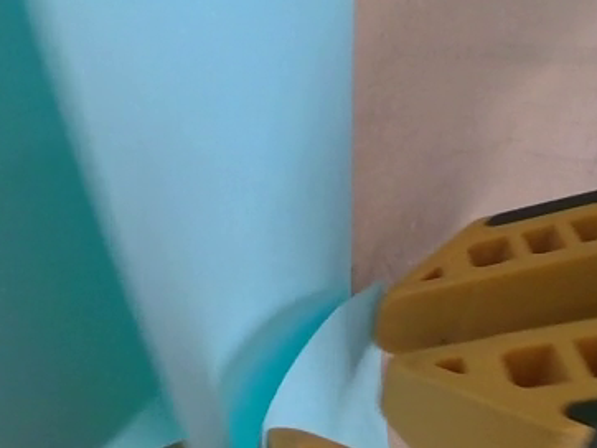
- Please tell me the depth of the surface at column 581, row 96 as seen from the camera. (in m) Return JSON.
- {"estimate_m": 0.331}
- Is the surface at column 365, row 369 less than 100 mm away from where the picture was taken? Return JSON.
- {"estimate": false}
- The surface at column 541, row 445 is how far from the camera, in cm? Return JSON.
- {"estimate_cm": 10.9}
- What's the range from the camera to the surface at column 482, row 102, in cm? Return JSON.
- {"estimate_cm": 21.6}
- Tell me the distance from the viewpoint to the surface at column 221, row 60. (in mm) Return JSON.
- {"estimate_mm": 102}
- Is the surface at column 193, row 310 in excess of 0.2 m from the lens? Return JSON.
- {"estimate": false}
